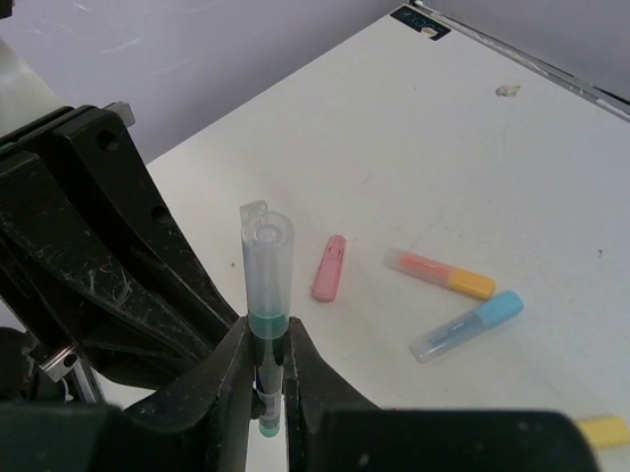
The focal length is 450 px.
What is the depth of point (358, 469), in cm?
3.1
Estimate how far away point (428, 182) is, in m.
0.555
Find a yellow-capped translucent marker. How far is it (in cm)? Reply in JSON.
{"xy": [469, 283], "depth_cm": 46.3}
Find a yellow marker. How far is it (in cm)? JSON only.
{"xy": [605, 432], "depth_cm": 37.4}
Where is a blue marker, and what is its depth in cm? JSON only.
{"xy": [507, 304], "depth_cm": 44.4}
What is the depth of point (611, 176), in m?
0.505
